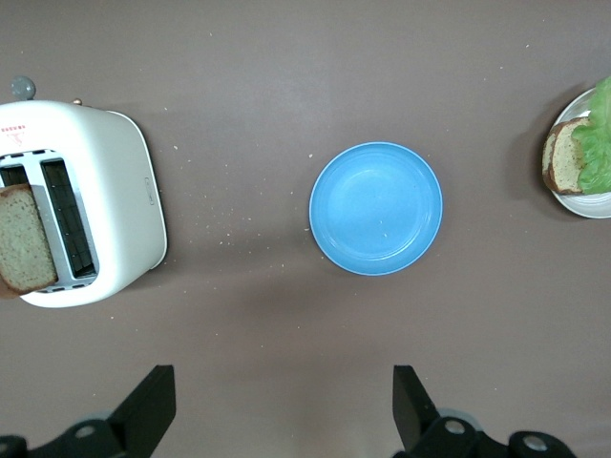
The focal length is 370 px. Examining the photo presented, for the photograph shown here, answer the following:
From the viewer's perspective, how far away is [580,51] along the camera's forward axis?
53.8 centimetres

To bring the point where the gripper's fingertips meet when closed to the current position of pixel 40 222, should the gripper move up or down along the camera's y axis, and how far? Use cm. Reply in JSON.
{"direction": "up", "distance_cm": 7.3}

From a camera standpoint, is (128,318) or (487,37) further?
(128,318)

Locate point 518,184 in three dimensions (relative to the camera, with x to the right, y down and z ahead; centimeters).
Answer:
(32.8, -7.5, 57.4)

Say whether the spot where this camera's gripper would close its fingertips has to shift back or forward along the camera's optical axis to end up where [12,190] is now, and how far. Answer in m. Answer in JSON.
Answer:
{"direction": "forward", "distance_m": 0.200}

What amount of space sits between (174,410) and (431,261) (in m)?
0.507

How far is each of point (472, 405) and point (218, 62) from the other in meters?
0.695

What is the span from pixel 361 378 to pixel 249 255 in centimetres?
28.3

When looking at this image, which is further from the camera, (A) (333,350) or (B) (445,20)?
(A) (333,350)

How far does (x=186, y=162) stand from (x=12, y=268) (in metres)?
0.258

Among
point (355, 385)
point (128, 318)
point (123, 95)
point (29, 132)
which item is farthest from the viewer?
point (355, 385)

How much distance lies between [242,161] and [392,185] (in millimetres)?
227

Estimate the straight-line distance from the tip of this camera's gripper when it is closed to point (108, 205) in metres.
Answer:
0.324

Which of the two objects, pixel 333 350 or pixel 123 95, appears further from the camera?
pixel 333 350

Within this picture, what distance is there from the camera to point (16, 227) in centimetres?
36.0

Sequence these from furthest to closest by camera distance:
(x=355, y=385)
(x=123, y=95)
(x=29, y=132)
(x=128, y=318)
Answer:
(x=355, y=385)
(x=128, y=318)
(x=123, y=95)
(x=29, y=132)

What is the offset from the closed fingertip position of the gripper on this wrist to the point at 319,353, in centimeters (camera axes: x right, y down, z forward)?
(2.8, 13.8, 44.8)

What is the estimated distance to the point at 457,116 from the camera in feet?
1.798

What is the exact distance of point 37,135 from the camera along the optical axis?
36.9 cm

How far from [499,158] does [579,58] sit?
7.04 inches

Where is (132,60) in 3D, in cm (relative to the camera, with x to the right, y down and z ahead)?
(-24.5, -24.0, 51.0)

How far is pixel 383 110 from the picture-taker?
1.774 ft

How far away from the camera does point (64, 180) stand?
1.357 feet

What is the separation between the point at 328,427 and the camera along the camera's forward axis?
64.1cm

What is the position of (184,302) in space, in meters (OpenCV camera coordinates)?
(-0.196, 0.111, 0.584)

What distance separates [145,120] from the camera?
526 millimetres

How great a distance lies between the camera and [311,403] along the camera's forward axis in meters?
0.630
